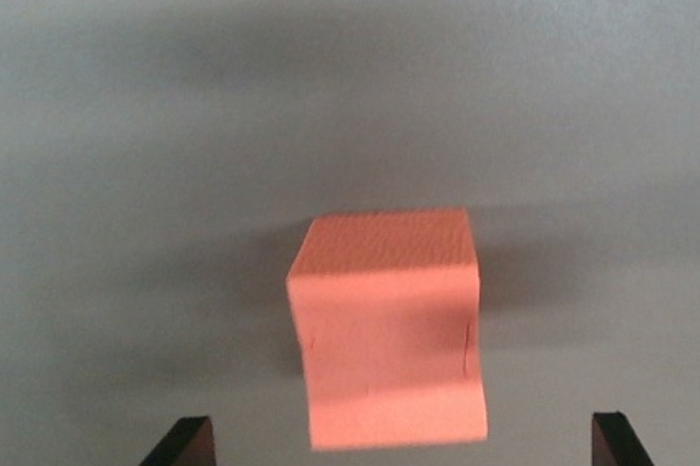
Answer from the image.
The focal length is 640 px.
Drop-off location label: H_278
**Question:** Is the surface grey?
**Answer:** Yes, the surface is grey.

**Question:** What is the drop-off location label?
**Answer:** H_278

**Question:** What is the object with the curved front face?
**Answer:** An orange block

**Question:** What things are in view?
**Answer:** An orange block, a grey surface and two dark gripper fingertips

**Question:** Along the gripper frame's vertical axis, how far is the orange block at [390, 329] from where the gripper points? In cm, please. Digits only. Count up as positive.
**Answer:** +1.1

